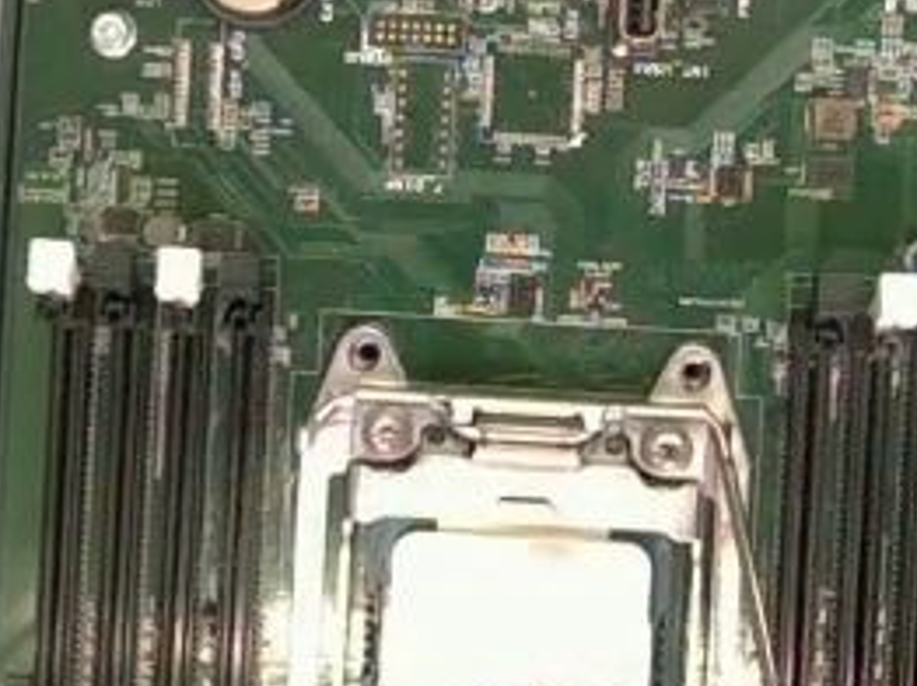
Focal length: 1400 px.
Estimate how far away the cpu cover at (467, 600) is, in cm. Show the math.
Actual span ≈ 7.8 cm
Edge pixels: (292, 600), (757, 600)
Span in pixels = 757 − 292 = 465 px
Distance = focal length × actual span ÷ span in pixels = 1400 × 7.8 ÷ 465 = 23.5 cm
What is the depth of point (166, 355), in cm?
23.5
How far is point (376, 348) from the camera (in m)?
0.24
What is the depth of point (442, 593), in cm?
22.8
